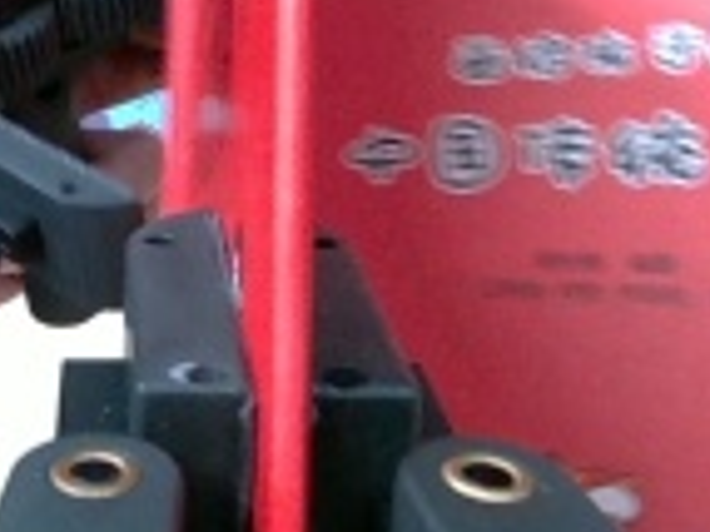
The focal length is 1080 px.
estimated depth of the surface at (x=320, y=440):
7.7 centimeters
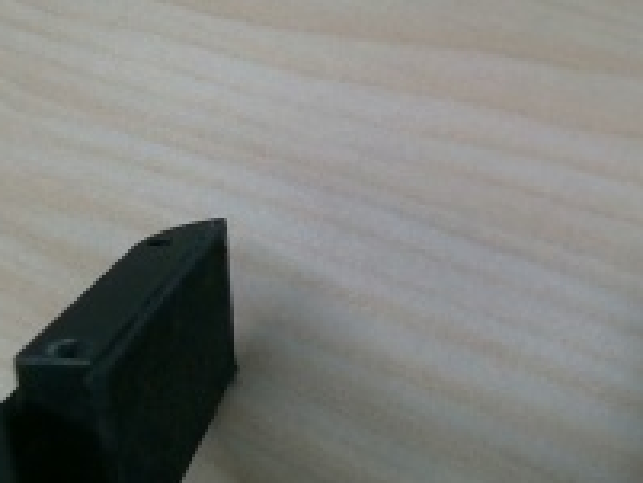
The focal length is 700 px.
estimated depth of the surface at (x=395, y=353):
10.5 centimeters
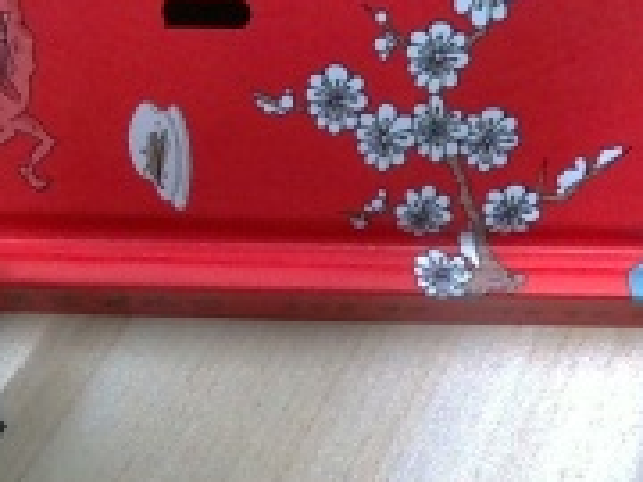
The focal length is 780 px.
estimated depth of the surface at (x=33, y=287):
8.8 centimeters
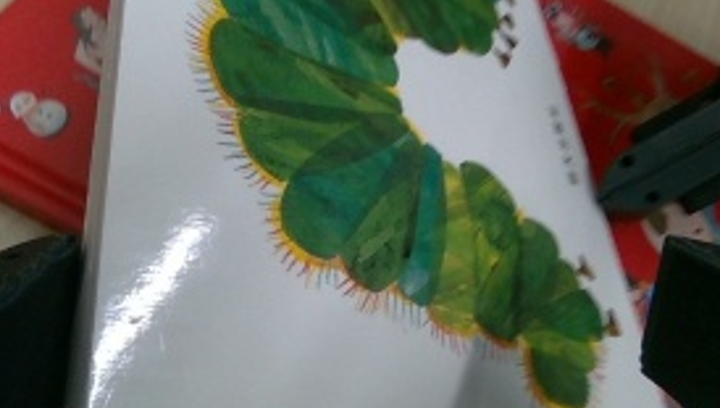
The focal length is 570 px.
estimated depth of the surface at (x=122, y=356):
6.6 centimeters
